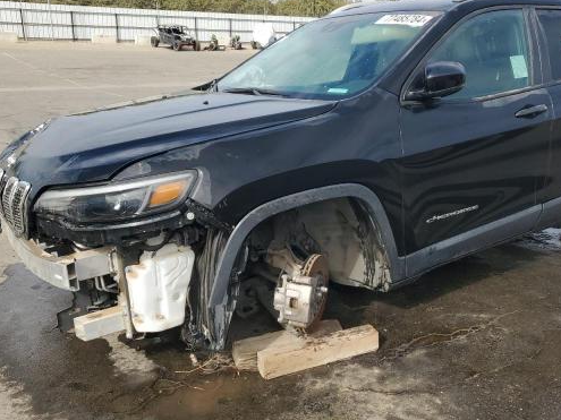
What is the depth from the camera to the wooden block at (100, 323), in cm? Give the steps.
Edges: (73, 332), (126, 316)
True span across the view ≈ 24.0 cm
Span in pixels = √((126 − 73)² + (332 − 316)²) = 55 px
Focal length ≈ 620 px
Depth = focal length × true span / span in pixels = 620 × 24.0 / 55 = 270.5 cm
